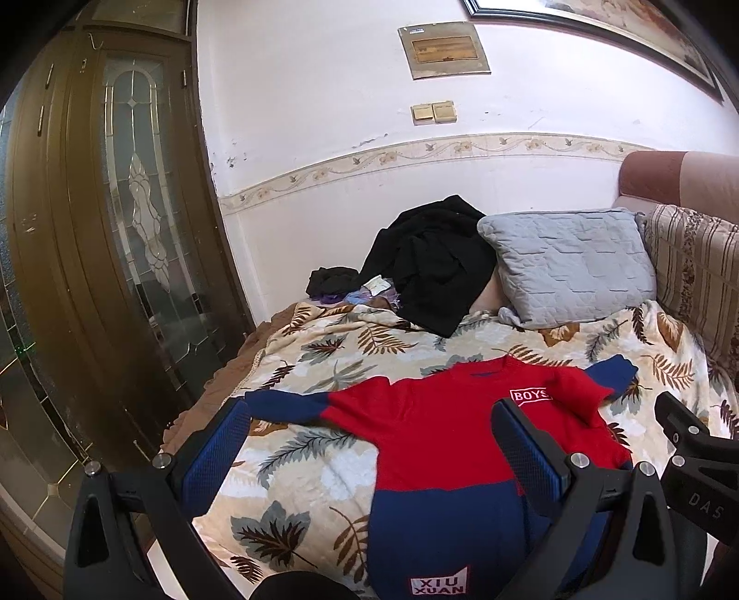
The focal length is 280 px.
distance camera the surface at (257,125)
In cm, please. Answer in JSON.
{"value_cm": 102.7}
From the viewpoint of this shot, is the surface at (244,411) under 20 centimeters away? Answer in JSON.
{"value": true}
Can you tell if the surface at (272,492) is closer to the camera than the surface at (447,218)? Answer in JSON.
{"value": true}
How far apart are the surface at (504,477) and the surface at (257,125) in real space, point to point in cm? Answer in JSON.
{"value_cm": 150.8}
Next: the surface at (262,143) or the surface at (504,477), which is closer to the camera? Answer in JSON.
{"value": "surface at (504,477)"}
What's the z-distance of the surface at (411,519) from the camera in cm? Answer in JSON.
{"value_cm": 29.8}
